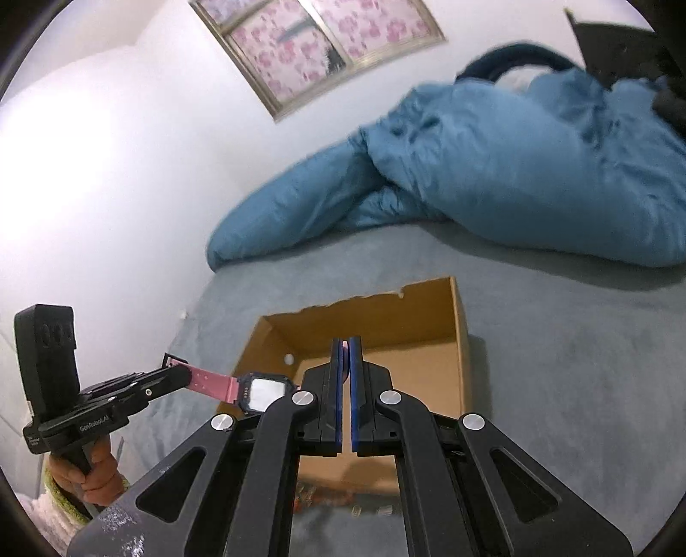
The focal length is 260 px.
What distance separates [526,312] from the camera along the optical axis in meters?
0.290

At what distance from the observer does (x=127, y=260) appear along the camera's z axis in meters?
1.169

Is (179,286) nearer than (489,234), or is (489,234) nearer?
(489,234)

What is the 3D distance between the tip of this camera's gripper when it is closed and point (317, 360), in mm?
310

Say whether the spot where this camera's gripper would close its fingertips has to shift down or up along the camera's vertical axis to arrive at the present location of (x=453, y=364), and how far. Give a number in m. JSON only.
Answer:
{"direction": "down", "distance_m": 0.067}

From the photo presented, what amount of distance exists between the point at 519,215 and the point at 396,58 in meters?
1.651

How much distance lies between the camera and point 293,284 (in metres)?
0.648

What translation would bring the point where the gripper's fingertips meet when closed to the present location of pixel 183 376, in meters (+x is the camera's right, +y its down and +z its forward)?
(-0.140, 0.043, 0.047)

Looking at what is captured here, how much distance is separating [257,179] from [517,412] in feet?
7.579

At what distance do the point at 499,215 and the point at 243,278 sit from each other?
0.762m

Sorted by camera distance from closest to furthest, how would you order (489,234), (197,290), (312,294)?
(489,234) < (312,294) < (197,290)

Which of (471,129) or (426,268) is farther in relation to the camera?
(426,268)

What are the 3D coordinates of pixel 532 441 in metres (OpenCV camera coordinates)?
(0.182, 0.161, 0.180)

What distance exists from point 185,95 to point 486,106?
2390mm

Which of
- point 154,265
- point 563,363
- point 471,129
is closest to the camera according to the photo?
point 563,363

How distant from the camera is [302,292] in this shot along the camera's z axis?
0.601 meters

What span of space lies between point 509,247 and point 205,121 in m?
2.361

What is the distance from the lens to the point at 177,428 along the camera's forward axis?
0.411 meters

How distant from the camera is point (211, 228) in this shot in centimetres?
178.2

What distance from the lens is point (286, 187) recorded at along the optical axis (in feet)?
2.334

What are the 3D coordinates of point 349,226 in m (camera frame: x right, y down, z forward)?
(-0.003, -0.156, 0.737)

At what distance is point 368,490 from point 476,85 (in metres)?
0.590

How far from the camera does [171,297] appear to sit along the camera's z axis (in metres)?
1.422

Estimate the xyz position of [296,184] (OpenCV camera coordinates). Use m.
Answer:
(-0.151, -0.267, 0.684)

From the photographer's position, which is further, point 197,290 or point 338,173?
point 197,290

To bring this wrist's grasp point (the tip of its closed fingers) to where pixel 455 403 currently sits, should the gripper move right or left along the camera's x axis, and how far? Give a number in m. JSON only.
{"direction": "right", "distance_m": 0.116}

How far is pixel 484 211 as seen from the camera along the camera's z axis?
35.9 centimetres
